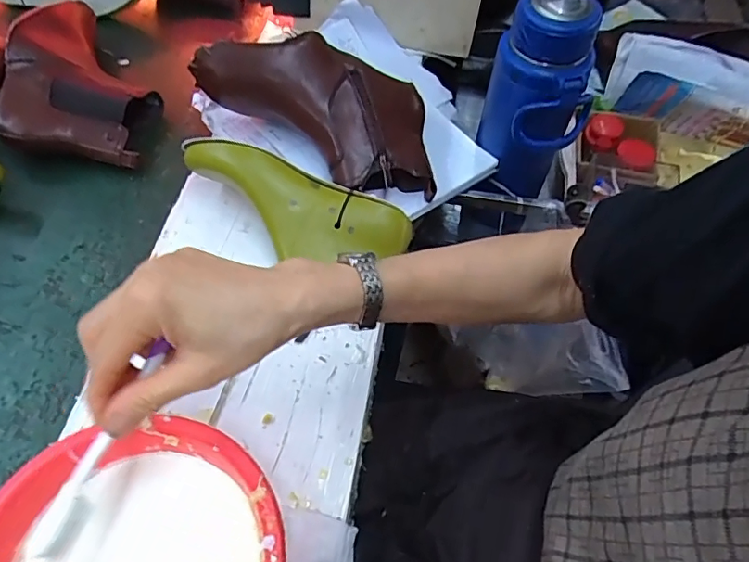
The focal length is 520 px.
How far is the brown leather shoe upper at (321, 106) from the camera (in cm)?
57.1
